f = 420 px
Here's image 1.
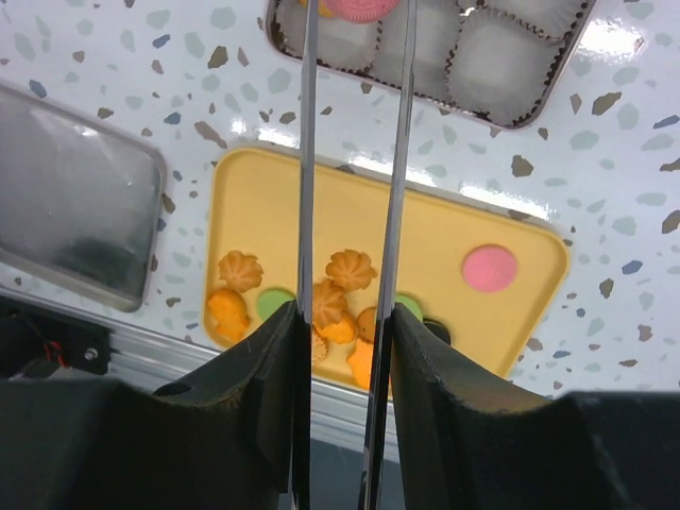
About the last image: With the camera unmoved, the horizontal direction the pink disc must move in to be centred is left.
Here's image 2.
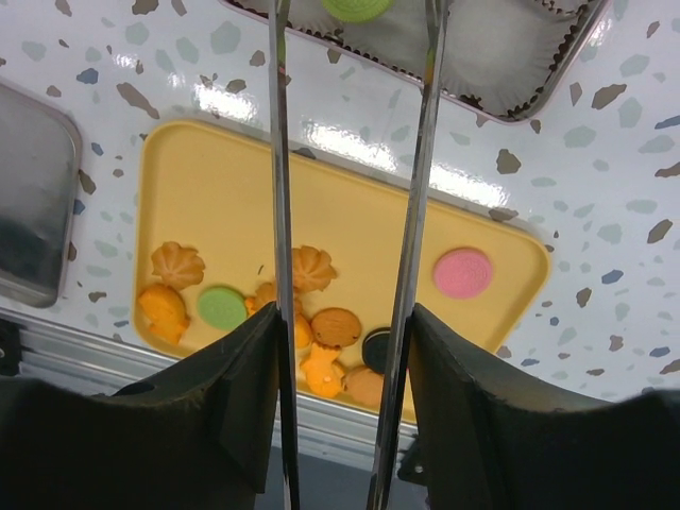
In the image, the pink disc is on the right.
